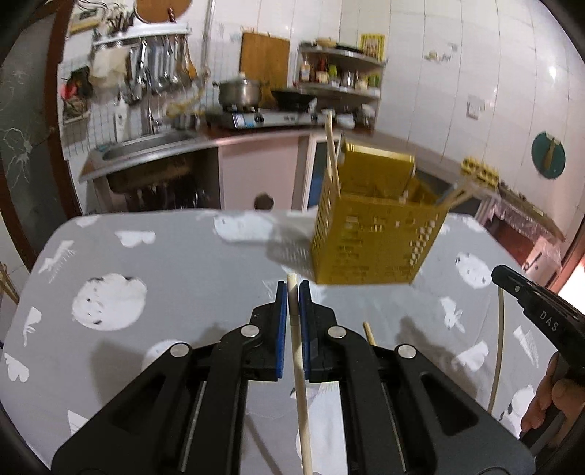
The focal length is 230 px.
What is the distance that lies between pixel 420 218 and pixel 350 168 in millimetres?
105

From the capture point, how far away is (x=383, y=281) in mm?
291

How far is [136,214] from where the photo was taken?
35.5cm

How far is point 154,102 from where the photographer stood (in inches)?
37.29

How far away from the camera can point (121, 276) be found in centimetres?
23.7

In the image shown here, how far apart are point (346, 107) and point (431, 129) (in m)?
0.803

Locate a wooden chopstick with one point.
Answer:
[299,365]

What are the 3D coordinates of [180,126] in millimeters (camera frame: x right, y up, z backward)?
(-643, 610, -1085)

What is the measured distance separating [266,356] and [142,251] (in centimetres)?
30.4

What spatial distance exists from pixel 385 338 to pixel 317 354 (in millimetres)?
197

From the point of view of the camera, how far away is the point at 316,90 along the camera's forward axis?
1.613 m

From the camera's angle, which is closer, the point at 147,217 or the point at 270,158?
the point at 147,217

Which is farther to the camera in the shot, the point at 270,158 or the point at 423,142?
the point at 423,142

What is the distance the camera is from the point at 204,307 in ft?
0.759

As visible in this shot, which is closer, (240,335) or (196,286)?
(240,335)

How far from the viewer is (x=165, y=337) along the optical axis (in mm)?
191

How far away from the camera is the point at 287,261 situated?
12.22 inches

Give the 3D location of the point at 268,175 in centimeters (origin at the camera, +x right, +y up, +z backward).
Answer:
(-13.5, 32.3, -124.3)
